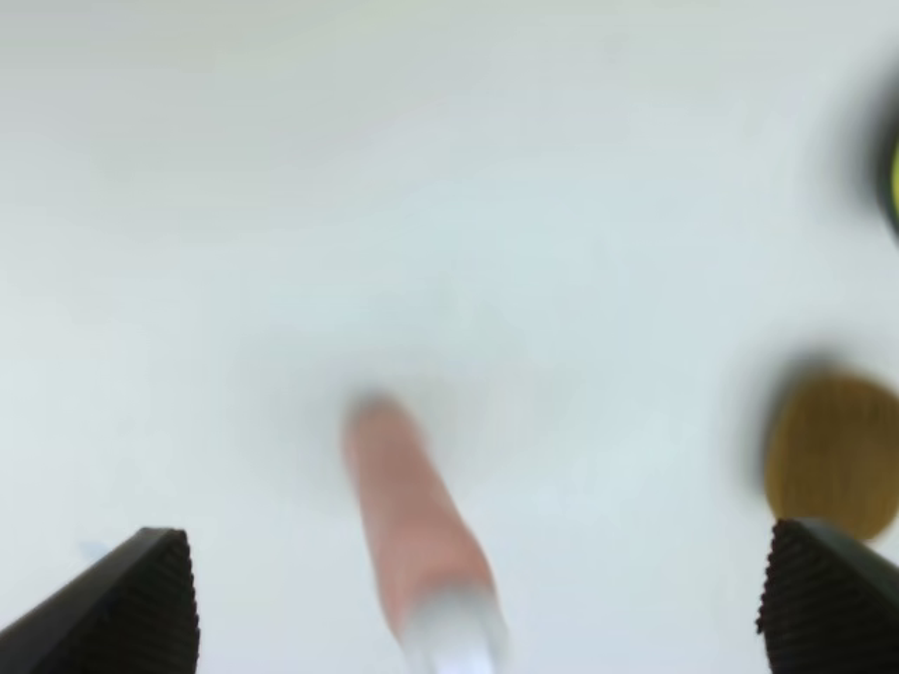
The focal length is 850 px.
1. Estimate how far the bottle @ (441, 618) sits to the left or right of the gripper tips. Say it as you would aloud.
seven millimetres left
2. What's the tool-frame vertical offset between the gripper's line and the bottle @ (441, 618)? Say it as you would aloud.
sixty-five millimetres down
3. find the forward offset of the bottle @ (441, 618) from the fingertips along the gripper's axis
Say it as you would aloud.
sixty millimetres
